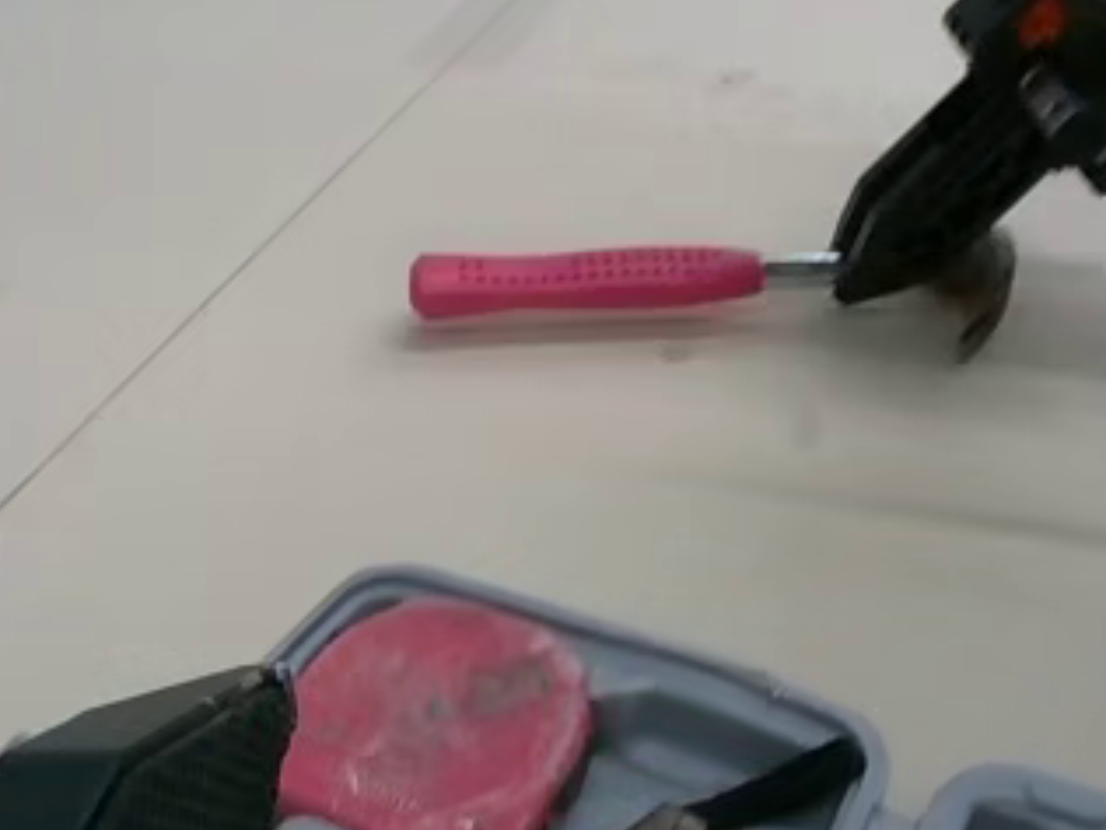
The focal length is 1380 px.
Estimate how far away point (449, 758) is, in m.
0.257
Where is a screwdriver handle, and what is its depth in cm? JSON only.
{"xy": [666, 274], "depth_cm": 41.6}
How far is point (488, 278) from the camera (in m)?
0.410
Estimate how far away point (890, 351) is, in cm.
39.9
